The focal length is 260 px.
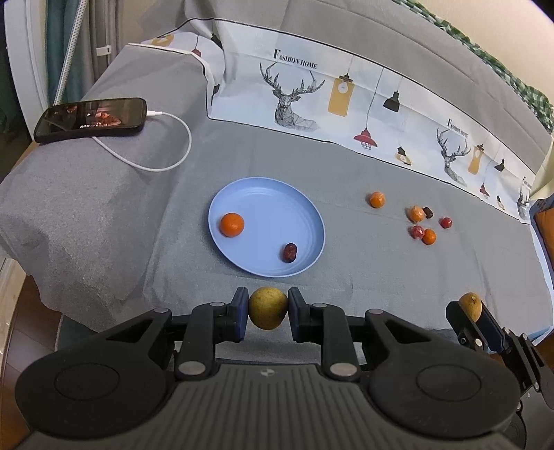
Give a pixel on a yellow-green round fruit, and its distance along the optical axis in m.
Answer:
(268, 308), 0.123 m

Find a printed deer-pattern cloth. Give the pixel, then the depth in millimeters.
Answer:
(346, 93), 653 millimeters

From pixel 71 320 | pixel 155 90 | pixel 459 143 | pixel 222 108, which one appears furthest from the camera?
pixel 459 143

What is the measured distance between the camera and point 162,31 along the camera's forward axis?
54.0 cm

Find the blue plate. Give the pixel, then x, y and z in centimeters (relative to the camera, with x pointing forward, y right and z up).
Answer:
(301, 204), at (47.6, 5.9, 4.8)

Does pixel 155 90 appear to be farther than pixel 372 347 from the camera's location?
Yes

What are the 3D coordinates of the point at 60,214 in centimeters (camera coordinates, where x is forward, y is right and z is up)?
(20.1, -21.7, 1.7)

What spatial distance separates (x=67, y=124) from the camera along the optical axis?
0.778 ft

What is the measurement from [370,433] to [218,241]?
370 millimetres

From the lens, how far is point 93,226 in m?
0.223

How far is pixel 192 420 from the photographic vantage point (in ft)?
0.135

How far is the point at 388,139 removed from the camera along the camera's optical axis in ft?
2.318

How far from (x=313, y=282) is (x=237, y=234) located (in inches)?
5.78

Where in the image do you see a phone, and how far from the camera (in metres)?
(89, 118), 0.256 metres

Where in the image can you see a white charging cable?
(189, 142)

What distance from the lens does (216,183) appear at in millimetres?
476

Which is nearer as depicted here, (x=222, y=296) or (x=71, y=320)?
(x=71, y=320)

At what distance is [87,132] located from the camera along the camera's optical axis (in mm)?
248

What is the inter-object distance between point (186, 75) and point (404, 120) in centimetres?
65.4

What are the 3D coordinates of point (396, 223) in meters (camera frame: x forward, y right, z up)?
(0.543, 0.292, 0.016)

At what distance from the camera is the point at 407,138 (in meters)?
0.717

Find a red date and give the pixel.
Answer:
(290, 252)

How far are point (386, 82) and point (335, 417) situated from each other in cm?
82.2
